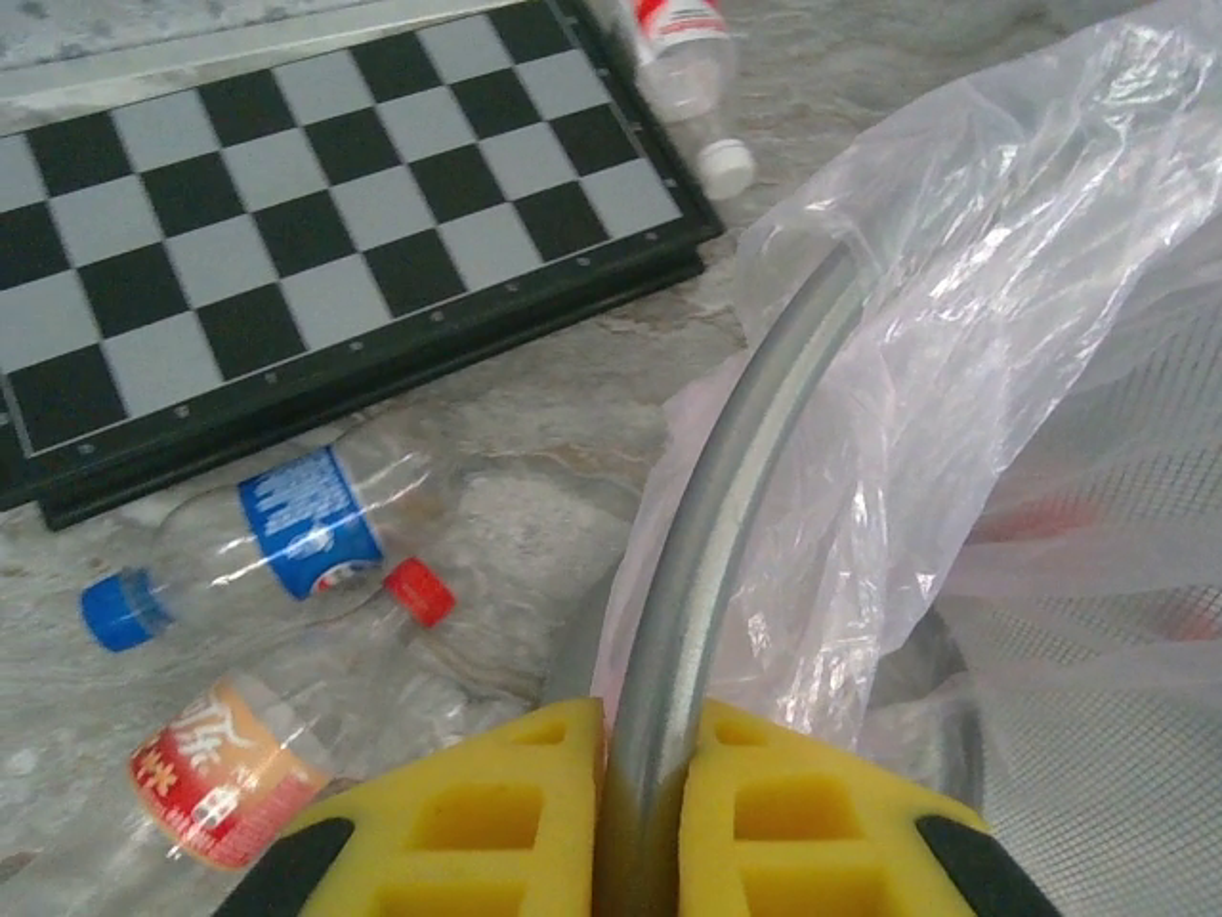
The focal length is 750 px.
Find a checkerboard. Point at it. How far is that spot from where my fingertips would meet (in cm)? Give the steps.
Where the fingertips would meet: pixel (630, 741), depth ≈ 9.3 cm
Checkerboard: pixel (289, 213), depth ≈ 36.1 cm
Forward = object depth - fingertip depth = 36.1 - 9.3 = 26.8 cm
Right of the fingertips ≈ -16.2 cm
Down from the fingertips ≈ -15.5 cm
Total distance = √(forward² + right² + down²) = √(26.8² + (-16.2)² + (-15.5)²) = 34.9 cm
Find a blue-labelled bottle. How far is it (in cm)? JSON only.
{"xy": [289, 522], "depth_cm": 30.5}
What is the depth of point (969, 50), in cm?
52.7
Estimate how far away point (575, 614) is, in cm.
36.5
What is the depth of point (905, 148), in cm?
12.2
